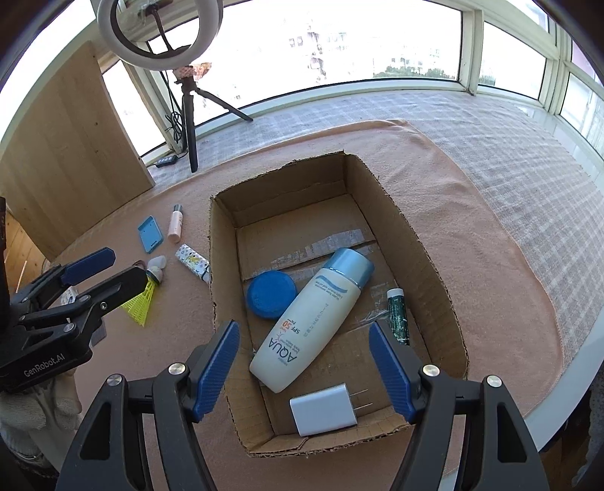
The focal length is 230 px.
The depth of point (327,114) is 420 mm.
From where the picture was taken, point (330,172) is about 254 mm away.
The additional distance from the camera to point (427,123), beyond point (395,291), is 163 mm.
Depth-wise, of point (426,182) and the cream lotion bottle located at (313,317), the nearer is the cream lotion bottle located at (313,317).
